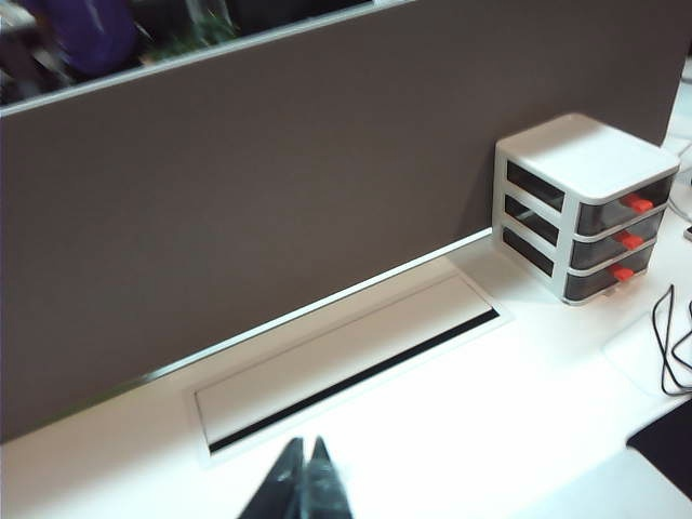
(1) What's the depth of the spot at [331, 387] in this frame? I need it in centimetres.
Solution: about 56.1 centimetres
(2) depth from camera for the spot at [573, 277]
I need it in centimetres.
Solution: about 58.1 centimetres
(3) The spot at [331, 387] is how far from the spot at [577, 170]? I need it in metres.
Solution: about 0.368 metres
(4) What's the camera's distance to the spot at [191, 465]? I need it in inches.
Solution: about 20.1 inches
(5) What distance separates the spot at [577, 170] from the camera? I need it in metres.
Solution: about 0.548 metres
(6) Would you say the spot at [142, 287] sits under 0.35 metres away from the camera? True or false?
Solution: false
